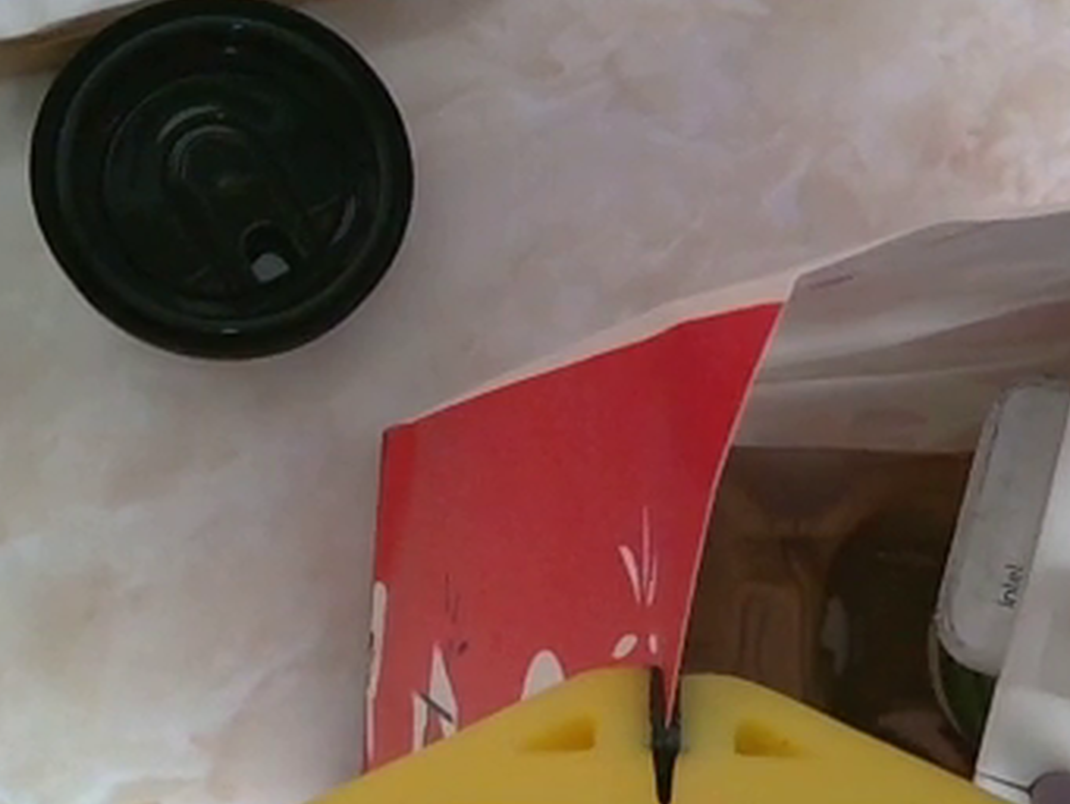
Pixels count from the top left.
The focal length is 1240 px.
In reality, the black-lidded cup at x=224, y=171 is 90 mm wide.
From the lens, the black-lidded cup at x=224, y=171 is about 318 mm away.
